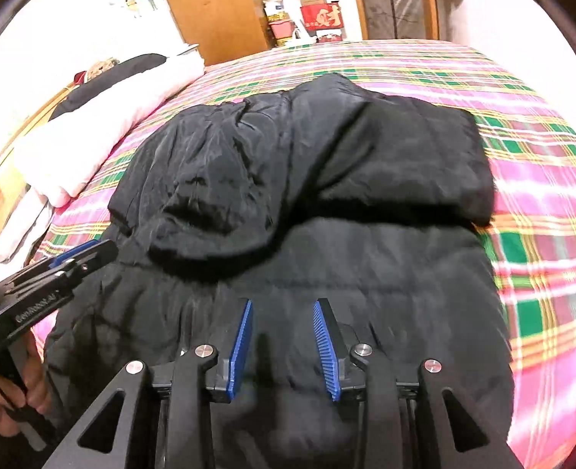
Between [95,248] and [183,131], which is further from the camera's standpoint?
[183,131]

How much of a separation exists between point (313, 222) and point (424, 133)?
0.146 m

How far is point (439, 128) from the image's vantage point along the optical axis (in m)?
0.193

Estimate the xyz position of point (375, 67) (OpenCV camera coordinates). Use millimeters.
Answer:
(254, -483, 518)

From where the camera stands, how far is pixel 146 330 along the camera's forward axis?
0.580 feet

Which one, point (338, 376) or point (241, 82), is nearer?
point (338, 376)

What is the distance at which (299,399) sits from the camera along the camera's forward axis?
0.414ft

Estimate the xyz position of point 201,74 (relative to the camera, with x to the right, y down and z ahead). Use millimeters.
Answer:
(-424, -810, 915)

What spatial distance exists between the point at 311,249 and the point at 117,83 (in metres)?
1.016

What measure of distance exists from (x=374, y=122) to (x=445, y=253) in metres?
0.136

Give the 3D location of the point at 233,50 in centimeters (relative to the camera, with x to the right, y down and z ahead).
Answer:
(-51.4, -183.5, 175.8)

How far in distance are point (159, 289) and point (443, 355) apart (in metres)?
0.243

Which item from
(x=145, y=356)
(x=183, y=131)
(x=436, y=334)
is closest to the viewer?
(x=436, y=334)

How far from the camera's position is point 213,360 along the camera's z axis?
0.067m

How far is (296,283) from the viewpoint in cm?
17.5

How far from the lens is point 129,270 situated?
218 mm

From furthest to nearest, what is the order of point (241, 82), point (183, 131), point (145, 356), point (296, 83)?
point (241, 82)
point (296, 83)
point (183, 131)
point (145, 356)

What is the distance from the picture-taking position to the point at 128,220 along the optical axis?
0.822ft

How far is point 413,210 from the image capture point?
183 mm

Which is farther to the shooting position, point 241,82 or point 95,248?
point 241,82

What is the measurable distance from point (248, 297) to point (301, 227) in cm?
7.5

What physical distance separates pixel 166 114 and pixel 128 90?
0.231 metres

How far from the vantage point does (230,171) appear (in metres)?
0.211
